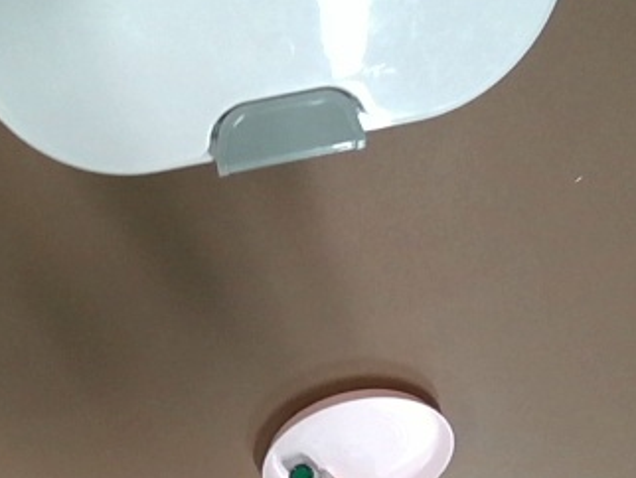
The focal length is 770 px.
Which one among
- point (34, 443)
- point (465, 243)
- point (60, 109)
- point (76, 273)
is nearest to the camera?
point (60, 109)

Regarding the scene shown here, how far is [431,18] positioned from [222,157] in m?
0.097

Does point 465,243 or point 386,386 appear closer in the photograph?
point 465,243

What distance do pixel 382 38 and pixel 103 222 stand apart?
0.898ft

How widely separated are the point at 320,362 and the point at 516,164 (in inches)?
8.70

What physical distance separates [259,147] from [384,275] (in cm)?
29.2

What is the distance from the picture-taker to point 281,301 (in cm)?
58.8

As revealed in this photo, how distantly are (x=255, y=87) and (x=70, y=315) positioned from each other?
314 millimetres

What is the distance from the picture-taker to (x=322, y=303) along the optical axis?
0.598 meters

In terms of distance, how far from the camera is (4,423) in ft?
2.003

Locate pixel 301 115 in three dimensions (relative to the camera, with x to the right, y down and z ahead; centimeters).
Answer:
(-0.7, -4.9, 31.9)

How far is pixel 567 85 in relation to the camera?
527 mm

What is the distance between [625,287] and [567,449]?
0.718ft

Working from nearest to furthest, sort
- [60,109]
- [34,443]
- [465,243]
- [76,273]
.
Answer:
[60,109]
[76,273]
[465,243]
[34,443]

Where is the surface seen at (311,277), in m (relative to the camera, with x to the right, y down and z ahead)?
(-0.006, 0.030, 0.580)

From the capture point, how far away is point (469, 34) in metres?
0.319

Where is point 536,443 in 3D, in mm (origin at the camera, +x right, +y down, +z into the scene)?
(220, 206, 765)

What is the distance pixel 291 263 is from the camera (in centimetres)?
56.8

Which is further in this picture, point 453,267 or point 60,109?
point 453,267

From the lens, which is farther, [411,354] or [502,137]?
[411,354]

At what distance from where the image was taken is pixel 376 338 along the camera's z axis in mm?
633

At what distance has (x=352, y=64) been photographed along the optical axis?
31.5 cm

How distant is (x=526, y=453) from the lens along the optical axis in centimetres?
77.5
